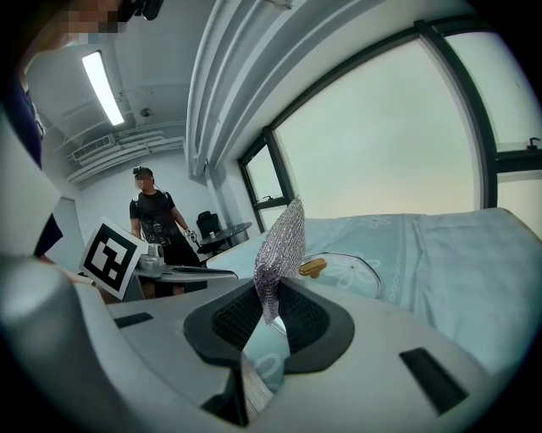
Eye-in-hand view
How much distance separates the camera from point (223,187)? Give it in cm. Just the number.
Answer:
245.5
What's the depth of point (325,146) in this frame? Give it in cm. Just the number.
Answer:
98.6
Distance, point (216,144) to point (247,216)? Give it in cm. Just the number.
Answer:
131.5
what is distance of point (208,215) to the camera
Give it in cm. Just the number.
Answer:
273.0
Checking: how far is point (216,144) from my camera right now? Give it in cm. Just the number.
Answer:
175.9
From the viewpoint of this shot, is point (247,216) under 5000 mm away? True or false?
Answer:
True
